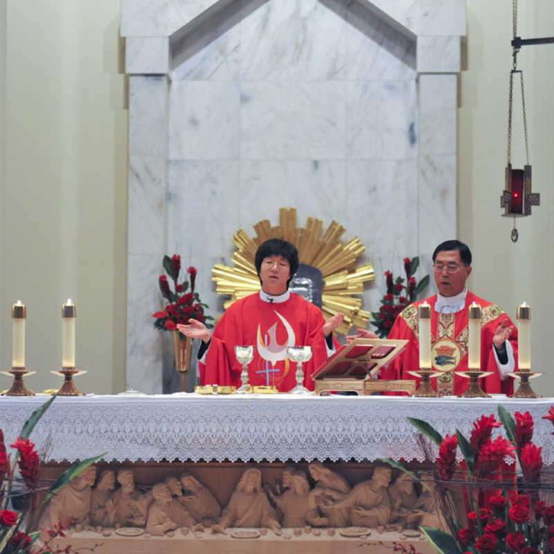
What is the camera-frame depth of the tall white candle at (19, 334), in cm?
770.9
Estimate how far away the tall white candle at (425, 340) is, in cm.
785.2
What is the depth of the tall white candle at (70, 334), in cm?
774.3
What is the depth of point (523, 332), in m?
7.63
